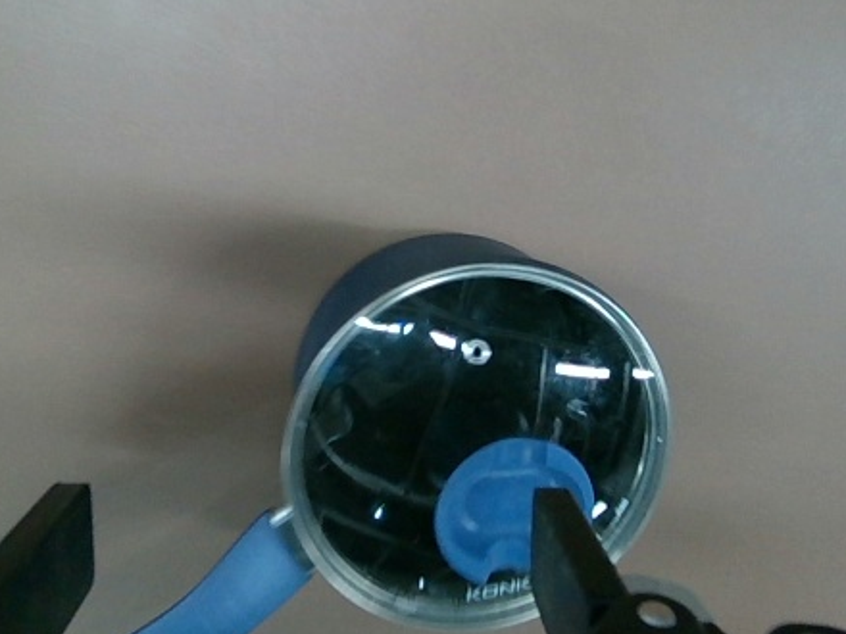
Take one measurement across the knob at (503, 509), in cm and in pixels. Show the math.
Real size ~ 6.1 cm
Endpoints: (443, 556), (573, 457)
Apparent size = sqrt((573 - 443)**2 + (556 - 457)**2) = 163 px
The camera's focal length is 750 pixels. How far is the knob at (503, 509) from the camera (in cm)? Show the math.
Distance from the camera = focal length * real size / apparent size = 750 * 6.1 / 163 = 28.1 cm
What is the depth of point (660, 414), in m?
0.322
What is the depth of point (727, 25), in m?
0.391
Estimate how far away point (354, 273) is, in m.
0.373
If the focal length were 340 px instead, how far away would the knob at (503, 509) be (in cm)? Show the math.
Distance from the camera = focal length * real size / apparent size = 340 * 6.1 / 163 = 12.7 cm
